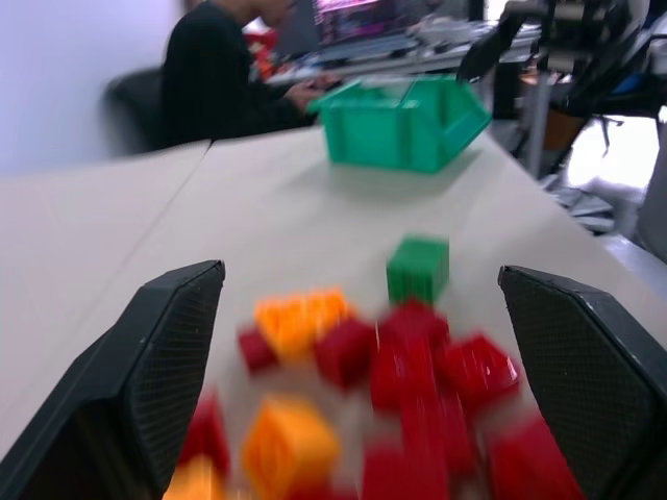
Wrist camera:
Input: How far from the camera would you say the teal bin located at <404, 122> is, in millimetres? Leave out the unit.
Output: 420
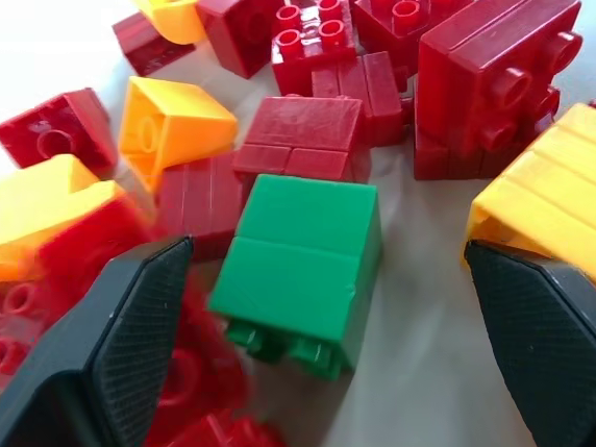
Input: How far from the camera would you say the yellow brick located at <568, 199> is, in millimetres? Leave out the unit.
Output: 91
